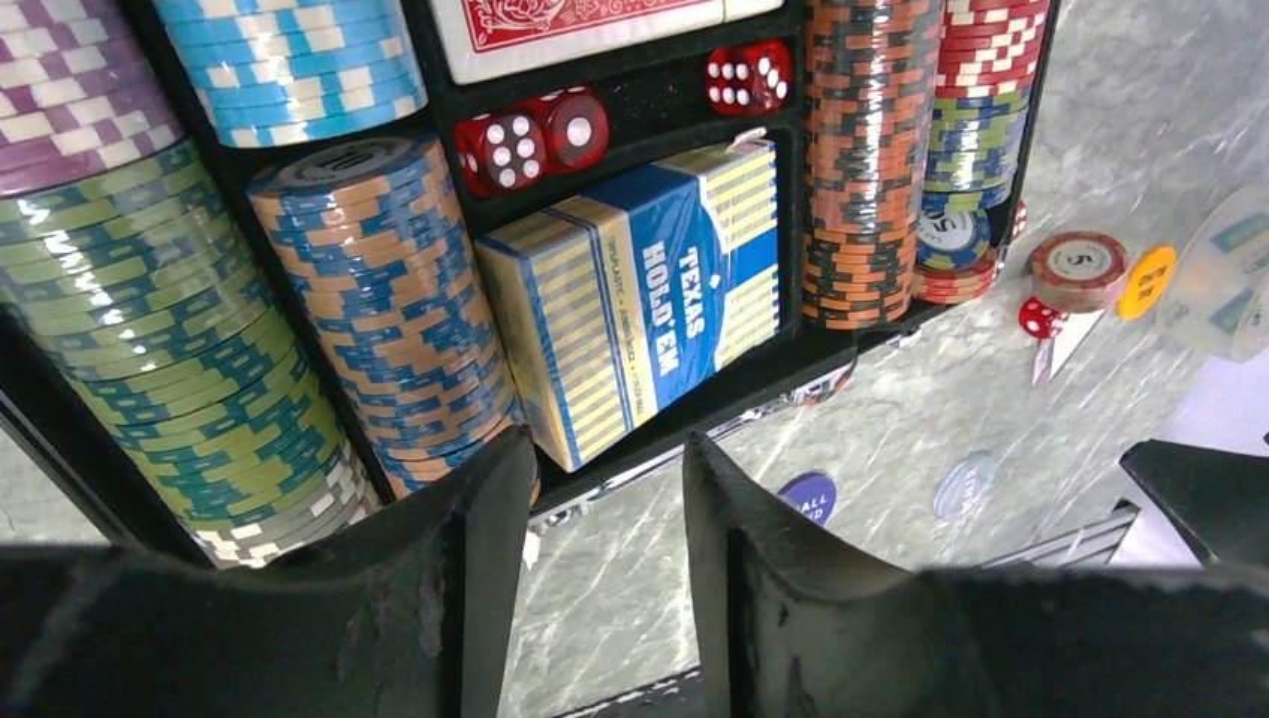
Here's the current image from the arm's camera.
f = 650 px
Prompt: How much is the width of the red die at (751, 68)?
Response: approx. 2.4 centimetres

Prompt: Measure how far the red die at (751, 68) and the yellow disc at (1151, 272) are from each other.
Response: approx. 37.3 centimetres

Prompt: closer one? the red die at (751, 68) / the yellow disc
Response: the red die

